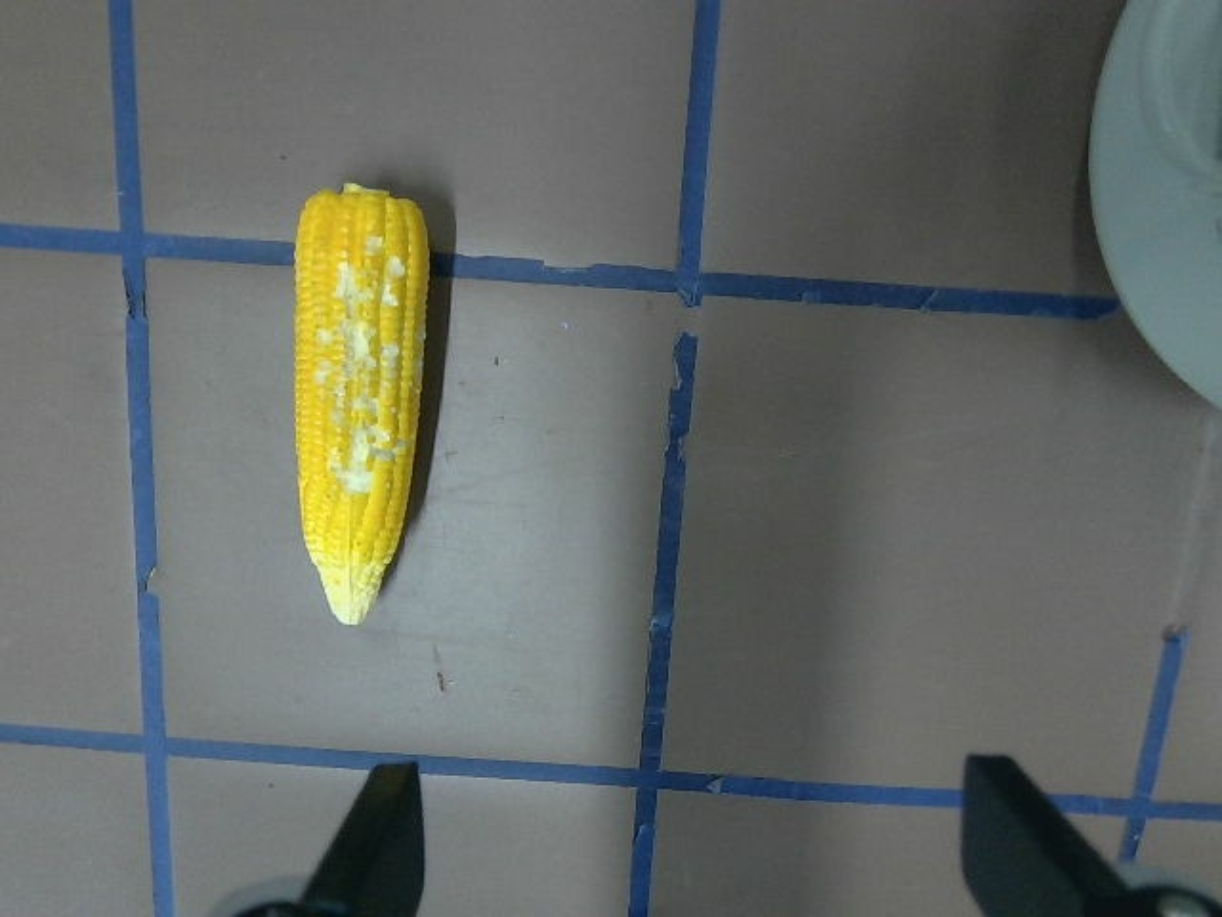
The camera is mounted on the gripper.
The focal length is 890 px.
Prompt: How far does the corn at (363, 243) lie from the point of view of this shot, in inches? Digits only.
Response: 12.9

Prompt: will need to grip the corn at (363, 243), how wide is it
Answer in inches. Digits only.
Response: 1.8

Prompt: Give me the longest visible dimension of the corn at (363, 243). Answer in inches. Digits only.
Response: 7.1

